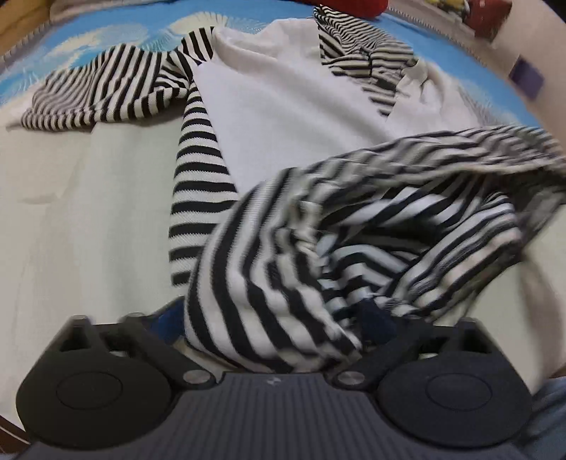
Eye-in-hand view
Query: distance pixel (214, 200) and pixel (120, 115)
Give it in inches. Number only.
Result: 6.2
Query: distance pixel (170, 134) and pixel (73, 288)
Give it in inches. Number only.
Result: 6.2
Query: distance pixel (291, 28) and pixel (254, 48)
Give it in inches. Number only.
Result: 3.3
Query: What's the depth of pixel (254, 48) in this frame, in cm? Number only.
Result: 27.1
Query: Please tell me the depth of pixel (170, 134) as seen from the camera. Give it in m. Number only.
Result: 0.216
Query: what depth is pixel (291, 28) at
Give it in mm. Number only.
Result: 293
